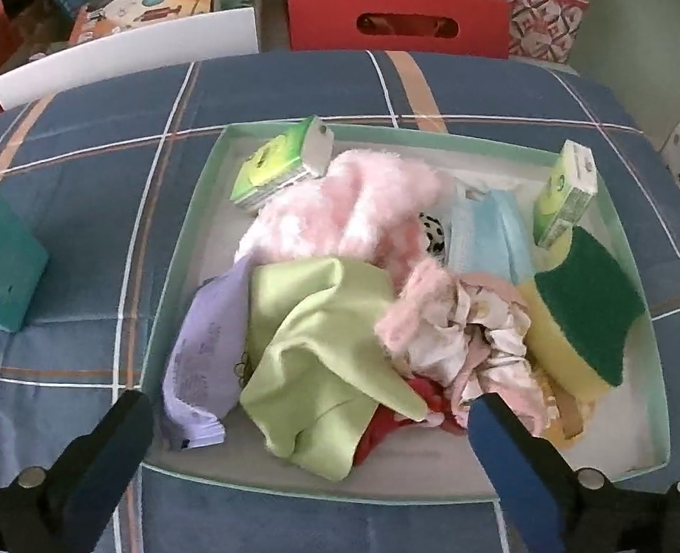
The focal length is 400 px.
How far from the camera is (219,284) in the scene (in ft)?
0.603

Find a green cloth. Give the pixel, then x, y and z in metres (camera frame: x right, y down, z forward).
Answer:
(314, 342), at (-0.011, 0.027, 0.163)

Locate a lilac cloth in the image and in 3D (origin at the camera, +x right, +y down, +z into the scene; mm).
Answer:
(204,355), at (-61, 36, 169)

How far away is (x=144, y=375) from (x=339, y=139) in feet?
0.658

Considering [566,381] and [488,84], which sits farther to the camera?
[488,84]

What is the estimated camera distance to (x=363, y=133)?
26.8cm

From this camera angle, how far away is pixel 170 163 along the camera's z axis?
0.938ft

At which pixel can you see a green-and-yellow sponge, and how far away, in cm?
(584, 316), 17.6 cm

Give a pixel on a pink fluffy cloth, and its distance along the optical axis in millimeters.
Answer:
(352, 213), 185 millimeters

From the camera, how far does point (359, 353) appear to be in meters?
0.163

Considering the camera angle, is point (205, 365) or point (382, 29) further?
point (382, 29)

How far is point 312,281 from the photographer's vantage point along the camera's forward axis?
17.4cm

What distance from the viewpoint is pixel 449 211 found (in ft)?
0.756

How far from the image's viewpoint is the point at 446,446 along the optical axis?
18.6cm

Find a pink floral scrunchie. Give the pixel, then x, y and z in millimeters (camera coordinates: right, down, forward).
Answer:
(462, 335), at (54, 26, 167)

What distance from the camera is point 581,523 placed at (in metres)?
0.054

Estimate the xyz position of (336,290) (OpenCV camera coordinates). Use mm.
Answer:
(-1, 6, 165)

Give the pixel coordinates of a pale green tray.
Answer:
(649, 400)

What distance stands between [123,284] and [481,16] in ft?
1.870

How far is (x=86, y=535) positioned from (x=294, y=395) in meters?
0.118

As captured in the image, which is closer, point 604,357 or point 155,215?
point 604,357

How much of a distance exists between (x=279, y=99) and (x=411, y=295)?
25.5cm

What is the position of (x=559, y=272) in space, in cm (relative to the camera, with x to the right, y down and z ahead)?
(11.6, -0.2, 18.7)
